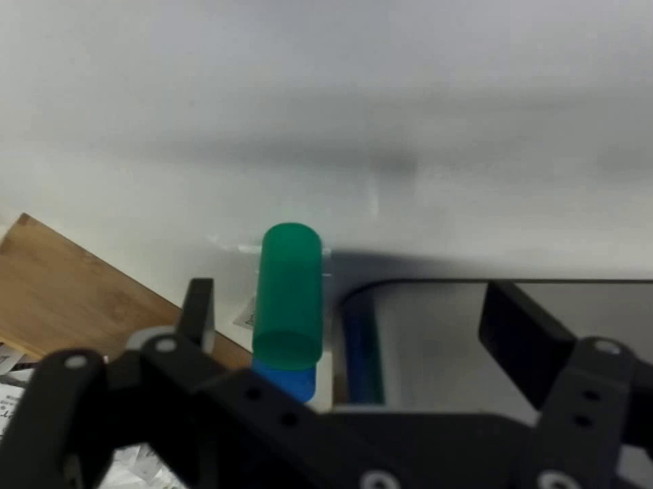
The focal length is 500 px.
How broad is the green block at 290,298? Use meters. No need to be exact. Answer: 0.03
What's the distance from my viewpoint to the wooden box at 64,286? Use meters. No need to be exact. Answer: 0.24
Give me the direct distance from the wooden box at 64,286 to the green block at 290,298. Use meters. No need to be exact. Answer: 0.11
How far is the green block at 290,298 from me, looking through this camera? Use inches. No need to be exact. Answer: 8
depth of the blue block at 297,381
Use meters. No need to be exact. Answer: 0.22
